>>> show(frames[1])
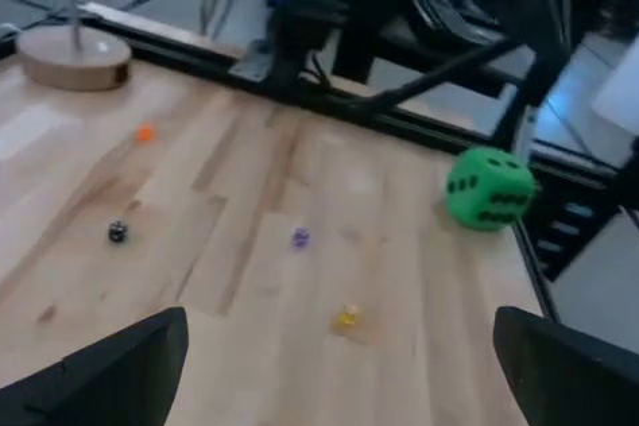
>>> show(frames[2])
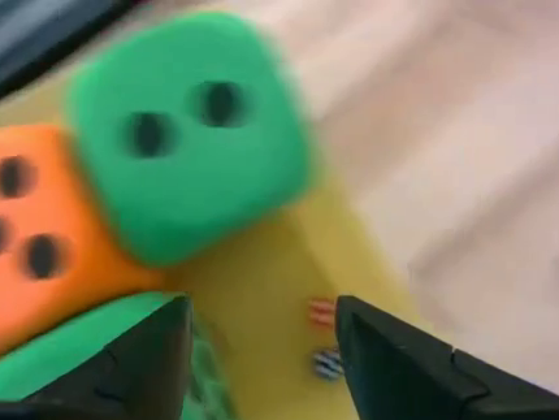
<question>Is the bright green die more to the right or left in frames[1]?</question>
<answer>Right</answer>
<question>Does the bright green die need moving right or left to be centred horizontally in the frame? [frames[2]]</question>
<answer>Right</answer>
